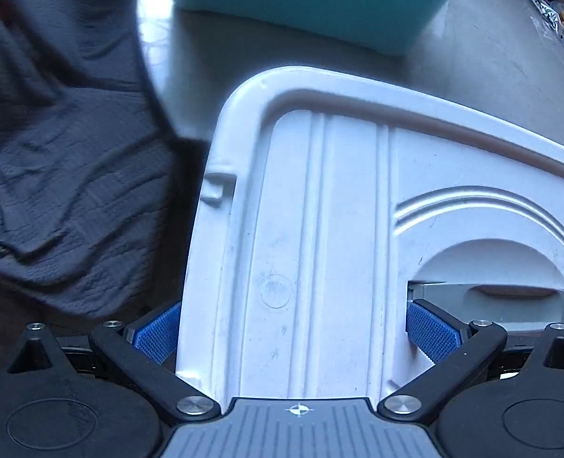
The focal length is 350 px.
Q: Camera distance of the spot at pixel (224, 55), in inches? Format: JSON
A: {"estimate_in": 13.6}
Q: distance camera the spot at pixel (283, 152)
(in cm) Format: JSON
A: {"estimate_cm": 15.5}
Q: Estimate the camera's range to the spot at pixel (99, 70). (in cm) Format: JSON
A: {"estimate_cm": 65.7}
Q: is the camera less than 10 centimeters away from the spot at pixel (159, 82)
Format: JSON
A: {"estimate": false}
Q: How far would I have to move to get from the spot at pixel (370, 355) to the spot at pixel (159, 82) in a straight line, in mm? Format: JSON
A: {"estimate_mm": 318}
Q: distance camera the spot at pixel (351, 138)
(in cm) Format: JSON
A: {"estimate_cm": 16.2}
